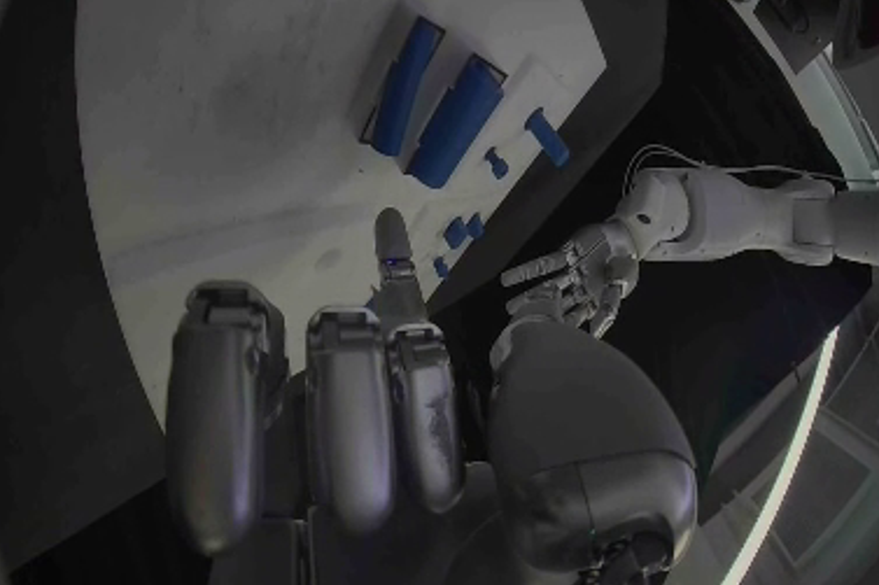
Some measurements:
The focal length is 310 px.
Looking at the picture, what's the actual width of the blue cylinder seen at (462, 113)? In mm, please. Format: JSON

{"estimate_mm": 24}

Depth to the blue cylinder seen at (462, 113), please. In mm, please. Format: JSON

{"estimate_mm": 168}

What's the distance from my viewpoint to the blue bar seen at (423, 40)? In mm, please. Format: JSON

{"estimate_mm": 121}

